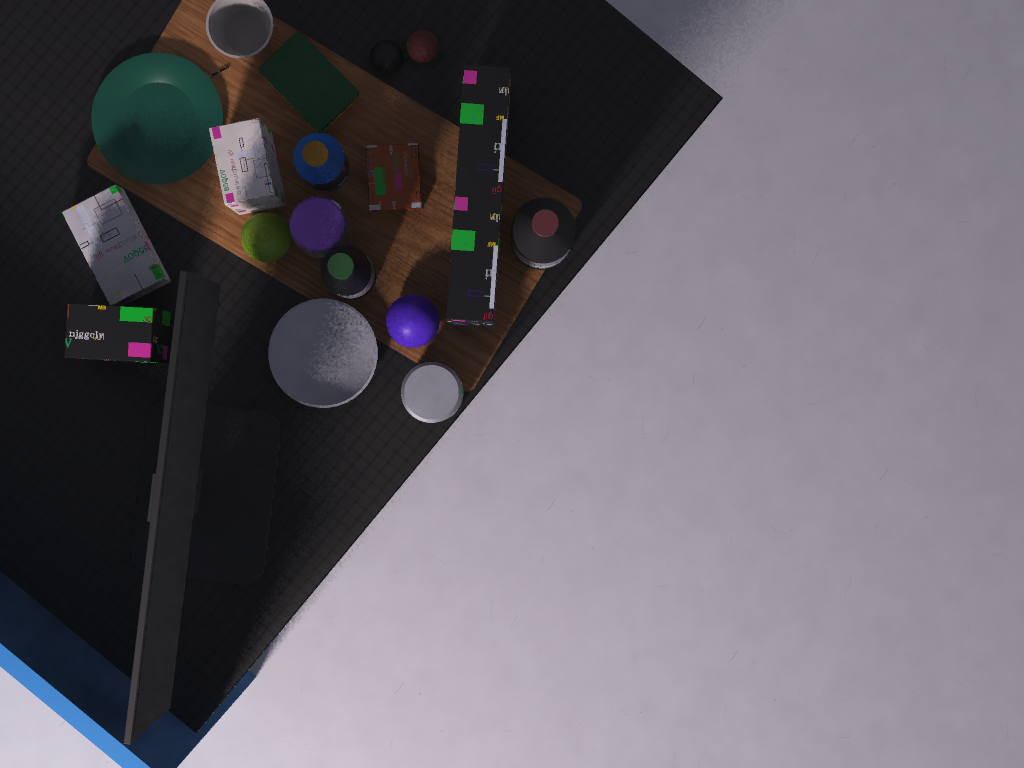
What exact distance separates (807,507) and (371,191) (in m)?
1.048

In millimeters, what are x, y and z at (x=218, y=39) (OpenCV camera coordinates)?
(-362, -425, 3045)

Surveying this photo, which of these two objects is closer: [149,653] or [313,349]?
[149,653]

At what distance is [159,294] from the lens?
3092 mm

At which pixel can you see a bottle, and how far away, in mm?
(542, 233), 2792 mm

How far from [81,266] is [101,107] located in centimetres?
20.0

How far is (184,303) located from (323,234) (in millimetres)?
373

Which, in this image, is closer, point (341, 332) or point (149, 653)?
point (149, 653)

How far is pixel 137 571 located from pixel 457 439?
807 millimetres

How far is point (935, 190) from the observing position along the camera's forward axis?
3.788 m

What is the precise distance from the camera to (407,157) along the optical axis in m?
3.063

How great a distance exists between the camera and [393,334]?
9.980ft

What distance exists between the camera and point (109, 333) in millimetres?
2925

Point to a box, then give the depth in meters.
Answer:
(117,333), 2.925 meters

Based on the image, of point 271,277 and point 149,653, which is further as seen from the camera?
point 271,277

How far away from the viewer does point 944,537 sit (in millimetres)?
3785

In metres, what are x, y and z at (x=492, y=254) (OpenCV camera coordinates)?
(-0.023, -0.151, 2.883)

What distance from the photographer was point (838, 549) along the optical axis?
378.5cm

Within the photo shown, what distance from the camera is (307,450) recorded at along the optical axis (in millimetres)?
3092
